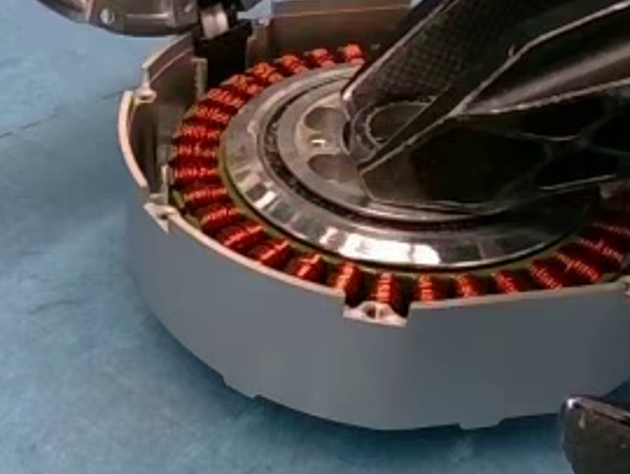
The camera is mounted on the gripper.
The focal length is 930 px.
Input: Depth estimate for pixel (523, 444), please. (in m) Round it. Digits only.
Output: 0.15
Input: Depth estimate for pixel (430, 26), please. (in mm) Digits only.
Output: 147
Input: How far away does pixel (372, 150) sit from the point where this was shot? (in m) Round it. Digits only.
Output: 0.14
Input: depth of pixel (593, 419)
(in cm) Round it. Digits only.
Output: 10
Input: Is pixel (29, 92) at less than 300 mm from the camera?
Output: yep
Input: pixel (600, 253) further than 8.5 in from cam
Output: nope
